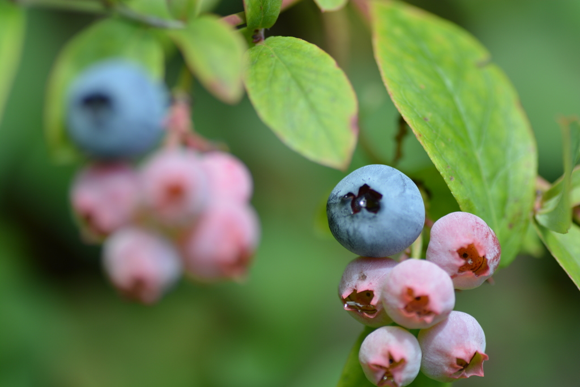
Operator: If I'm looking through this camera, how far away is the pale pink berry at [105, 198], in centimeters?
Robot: 9 centimeters
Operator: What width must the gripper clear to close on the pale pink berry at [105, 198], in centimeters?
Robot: 1 centimeter
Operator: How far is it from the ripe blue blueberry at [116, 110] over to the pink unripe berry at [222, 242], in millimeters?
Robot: 23 millimeters
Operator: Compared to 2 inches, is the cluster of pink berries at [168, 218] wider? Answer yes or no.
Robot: no
